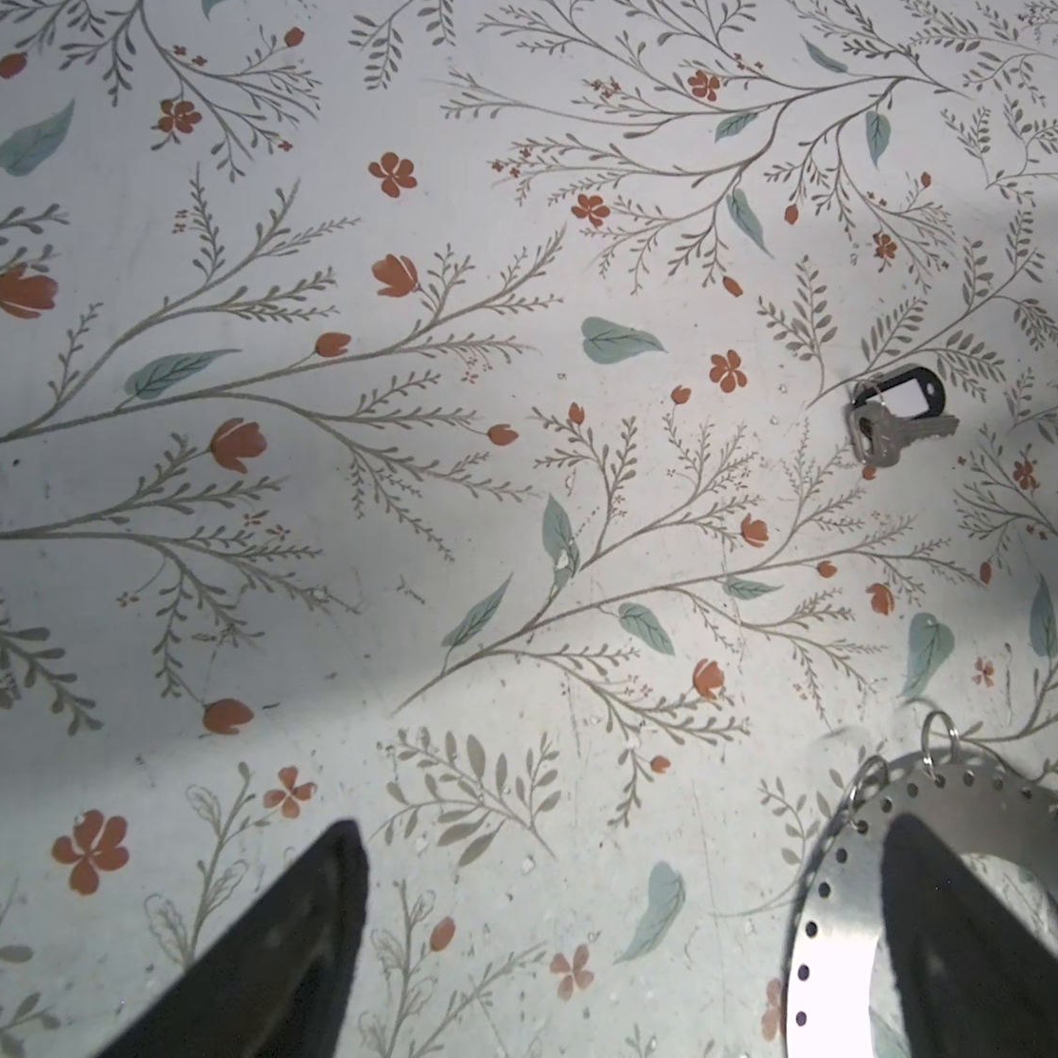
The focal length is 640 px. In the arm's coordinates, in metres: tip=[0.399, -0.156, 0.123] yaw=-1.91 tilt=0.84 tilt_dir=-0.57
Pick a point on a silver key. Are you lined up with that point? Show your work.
Silver key: pixel (888, 431)
Where the gripper would land, going straight down: (525, 794)
Gap right in the picture: about 0.141 m
Gap up in the picture: about 0.123 m
Picture right, in the arm's axes = (cos(yaw), sin(yaw)) = (cos(-1.91), sin(-1.91)) = (-0.333, -0.943)
Picture up, in the arm's axes = (-sin(yaw), cos(yaw)) = (0.943, -0.333)
Move = gap right * picture right + gap up * picture up = 0.141 * (-0.333, -0.943) + 0.123 * (0.943, -0.333) = (0.069, -0.174) m
New position = tip + move = (0.399, -0.156) + (0.069, -0.174) = (0.468, -0.330) m
Distance to move = sqrt(0.069^2 + (-0.174)^2) = 0.187 m
Lined up (within 0.02 m)? 0.187 >= 0.02, so no
